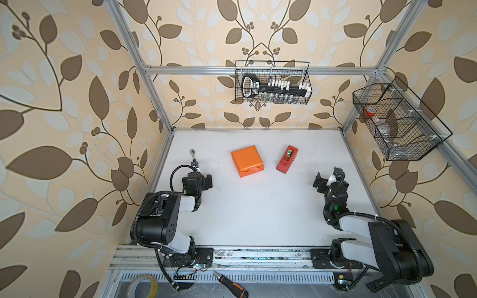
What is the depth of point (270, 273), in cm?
72.2
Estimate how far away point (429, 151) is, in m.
0.650
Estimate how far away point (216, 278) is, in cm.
70.7
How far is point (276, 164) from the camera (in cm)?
104.1
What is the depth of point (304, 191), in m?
0.964
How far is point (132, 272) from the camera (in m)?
0.727
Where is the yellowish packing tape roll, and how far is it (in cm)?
(130, 293), 65.2 cm
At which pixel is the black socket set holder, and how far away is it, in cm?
(251, 86), 85.2 cm
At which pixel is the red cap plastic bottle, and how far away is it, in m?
(385, 128), 0.803 m
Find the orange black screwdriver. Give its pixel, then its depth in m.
(234, 288), 0.671 m
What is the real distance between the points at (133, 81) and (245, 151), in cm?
66.0
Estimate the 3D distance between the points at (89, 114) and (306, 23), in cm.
92.7
